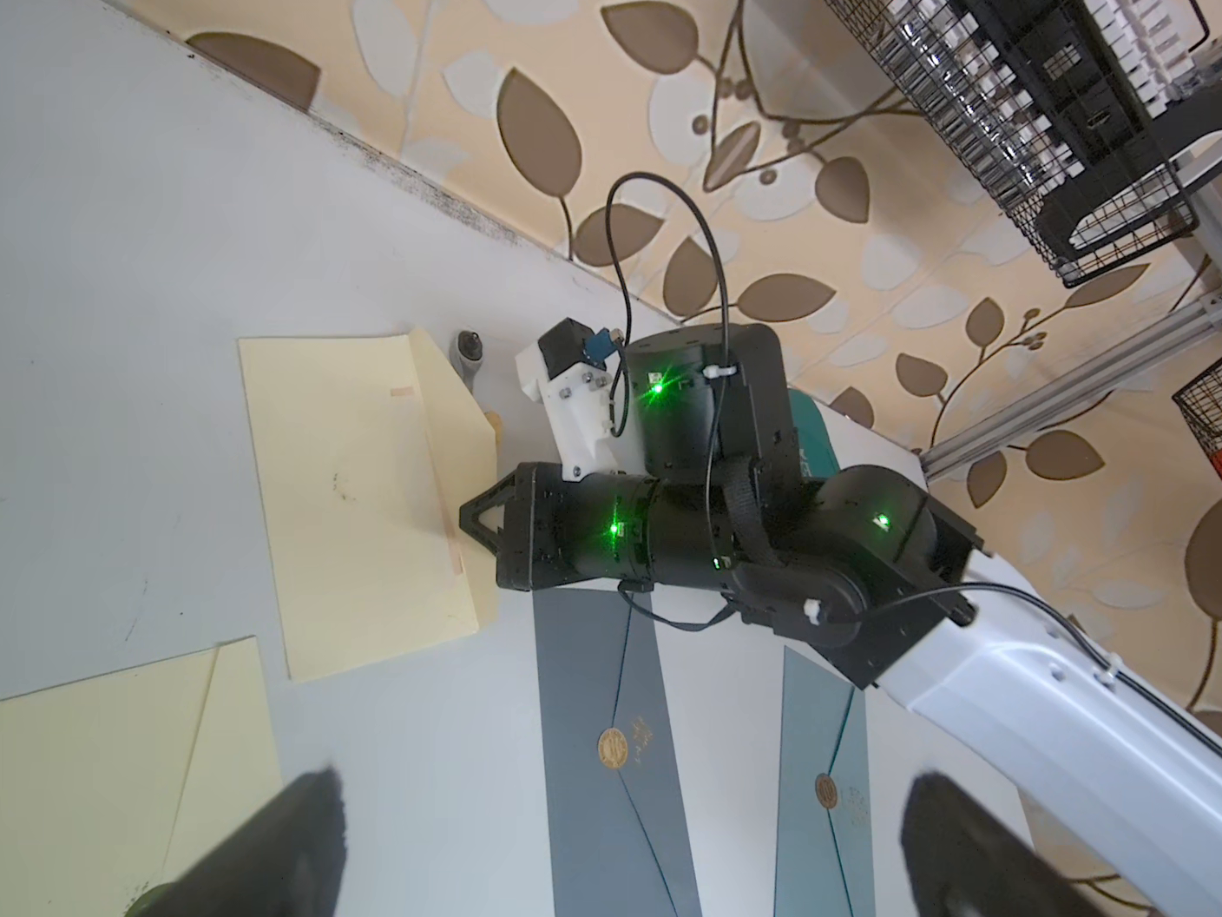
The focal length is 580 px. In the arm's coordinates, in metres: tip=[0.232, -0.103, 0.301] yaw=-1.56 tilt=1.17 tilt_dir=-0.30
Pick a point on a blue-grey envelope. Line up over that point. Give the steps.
Blue-grey envelope: at (624, 876)
Going straight down, the gripper lands at: (290, 874)
Offset right in the picture ≈ 0.201 m
Offset up in the picture ≈ 0.002 m
Picture right, in the arm's axes = (cos(yaw), sin(yaw)) = (cos(-1.56), sin(-1.56)) = (0.011, -1.000)
Picture up, in the arm's axes = (-sin(yaw), cos(yaw)) = (1.000, 0.011)
Move = offset right * picture right + offset up * picture up = 0.201 * (0.011, -1.000) + 0.002 * (1.000, 0.011) = (0.004, -0.201) m
New position = tip + move = (0.232, -0.103) + (0.004, -0.201) = (0.236, -0.304) m
Distance to move = sqrt(0.004^2 + (-0.201)^2) = 0.201 m
Lined up before moving (within 0.02 m)? 0.201 >= 0.02, so no
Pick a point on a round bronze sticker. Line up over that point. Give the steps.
Round bronze sticker: at (613, 742)
Going straight down, the gripper lands at: (290, 874)
Offset right in the picture ≈ 0.189 m
Offset up in the picture ≈ 0.078 m
Picture right, in the arm's axes = (cos(yaw), sin(yaw)) = (cos(-1.56), sin(-1.56)) = (0.011, -1.000)
Picture up, in the arm's axes = (-sin(yaw), cos(yaw)) = (1.000, 0.011)
Move = offset right * picture right + offset up * picture up = 0.189 * (0.011, -1.000) + 0.078 * (1.000, 0.011) = (0.080, -0.188) m
New position = tip + move = (0.232, -0.103) + (0.080, -0.188) = (0.312, -0.291) m
Distance to move = sqrt(0.080^2 + (-0.188)^2) = 0.204 m
Lined up before moving (within 0.02 m)? 0.204 >= 0.02, so no
